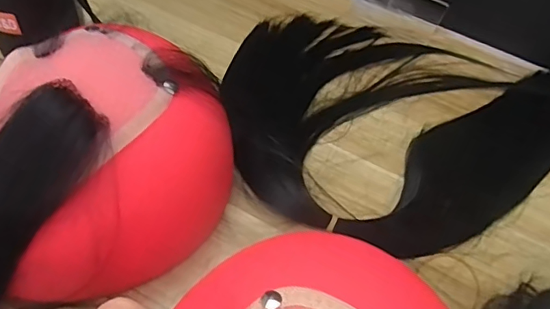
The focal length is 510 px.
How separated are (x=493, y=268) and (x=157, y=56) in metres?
0.277

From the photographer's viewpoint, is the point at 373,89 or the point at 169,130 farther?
the point at 373,89

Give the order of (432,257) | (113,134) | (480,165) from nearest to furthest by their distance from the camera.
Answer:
1. (113,134)
2. (432,257)
3. (480,165)

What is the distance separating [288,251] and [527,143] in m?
0.269

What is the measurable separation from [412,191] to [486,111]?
0.114 m

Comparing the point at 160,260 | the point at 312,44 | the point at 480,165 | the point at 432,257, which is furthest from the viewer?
the point at 312,44

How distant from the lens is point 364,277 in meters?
0.291

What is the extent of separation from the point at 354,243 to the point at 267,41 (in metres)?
0.243

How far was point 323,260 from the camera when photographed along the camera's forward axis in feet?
0.961

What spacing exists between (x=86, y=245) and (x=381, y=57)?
0.334 metres

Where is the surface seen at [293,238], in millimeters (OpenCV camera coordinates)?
(9, 47, 298)

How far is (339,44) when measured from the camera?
0.495 meters

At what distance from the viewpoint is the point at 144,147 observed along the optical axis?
0.917ft

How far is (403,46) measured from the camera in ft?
1.670

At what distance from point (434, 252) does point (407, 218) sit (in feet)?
0.096

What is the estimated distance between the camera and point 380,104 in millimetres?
465

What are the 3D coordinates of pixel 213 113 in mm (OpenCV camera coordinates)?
(-40, -27, 327)

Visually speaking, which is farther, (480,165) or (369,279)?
(480,165)

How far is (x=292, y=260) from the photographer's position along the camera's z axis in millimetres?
290

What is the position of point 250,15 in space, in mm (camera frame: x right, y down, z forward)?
(-25, -137, 499)

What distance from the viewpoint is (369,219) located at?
0.392 meters

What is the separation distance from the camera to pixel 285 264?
28.8cm
